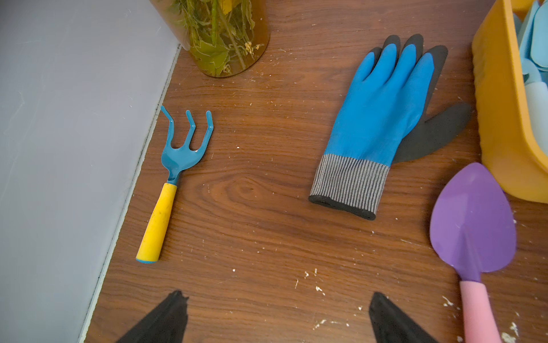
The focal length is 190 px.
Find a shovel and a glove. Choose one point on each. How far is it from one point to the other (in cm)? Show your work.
Shovel: at (472, 226), depth: about 19.8 cm
Glove: at (383, 110), depth: about 24.1 cm
Difference in the image plane: about 14.4 cm
Depth difference = 24.1 - 19.8 = 4.3 cm
Distance = sqrt(difference in the image plane^2 + depth difference^2) = sqrt(14.4^2 + 4.3^2) = 15.0 cm
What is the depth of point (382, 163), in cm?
21.5
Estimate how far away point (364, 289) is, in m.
0.209
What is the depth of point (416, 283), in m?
0.201
